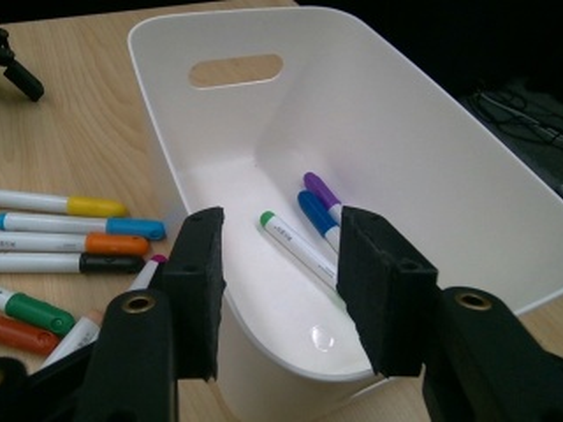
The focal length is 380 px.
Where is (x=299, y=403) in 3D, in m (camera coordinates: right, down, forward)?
(0.007, 0.079, 0.157)

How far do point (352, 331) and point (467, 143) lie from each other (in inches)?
6.08

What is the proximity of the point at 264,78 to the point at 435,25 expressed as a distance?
3.924 ft

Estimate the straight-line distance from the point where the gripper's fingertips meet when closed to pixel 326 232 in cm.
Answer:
23.1

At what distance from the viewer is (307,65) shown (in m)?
0.335

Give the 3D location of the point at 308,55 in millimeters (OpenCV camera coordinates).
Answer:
(23, -133, 328)

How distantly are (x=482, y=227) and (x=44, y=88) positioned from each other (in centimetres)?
45.0

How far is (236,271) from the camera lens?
0.307 meters

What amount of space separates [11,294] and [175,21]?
0.725 ft

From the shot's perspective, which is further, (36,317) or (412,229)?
(412,229)

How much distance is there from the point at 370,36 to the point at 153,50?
16.0 cm

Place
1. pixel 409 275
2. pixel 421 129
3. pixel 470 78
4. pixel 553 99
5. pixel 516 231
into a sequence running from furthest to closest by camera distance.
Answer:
1. pixel 553 99
2. pixel 470 78
3. pixel 421 129
4. pixel 516 231
5. pixel 409 275

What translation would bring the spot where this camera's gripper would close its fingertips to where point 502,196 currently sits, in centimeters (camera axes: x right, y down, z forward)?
(12.9, -1.5, 12.1)

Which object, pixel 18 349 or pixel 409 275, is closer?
pixel 409 275

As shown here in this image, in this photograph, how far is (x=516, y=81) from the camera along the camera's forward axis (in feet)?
6.356

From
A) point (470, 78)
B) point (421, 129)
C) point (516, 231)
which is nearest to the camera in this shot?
point (516, 231)

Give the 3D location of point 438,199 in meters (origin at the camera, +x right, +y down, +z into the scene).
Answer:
(0.109, -0.008, 0.276)

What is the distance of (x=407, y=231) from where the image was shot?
1.019 feet

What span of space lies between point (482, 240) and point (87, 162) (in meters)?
0.337

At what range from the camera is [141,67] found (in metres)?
0.257

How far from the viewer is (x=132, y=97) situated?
16.81 inches

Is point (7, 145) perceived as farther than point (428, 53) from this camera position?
No

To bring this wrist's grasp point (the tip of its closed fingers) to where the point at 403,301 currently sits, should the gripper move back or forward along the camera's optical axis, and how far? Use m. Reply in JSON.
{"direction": "back", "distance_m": 0.039}

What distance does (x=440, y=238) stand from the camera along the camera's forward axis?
0.283m

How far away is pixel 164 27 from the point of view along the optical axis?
25.7cm

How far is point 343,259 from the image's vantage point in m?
0.100

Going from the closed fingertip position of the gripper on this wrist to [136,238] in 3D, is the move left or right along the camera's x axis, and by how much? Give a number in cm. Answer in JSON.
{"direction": "left", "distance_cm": 11.5}
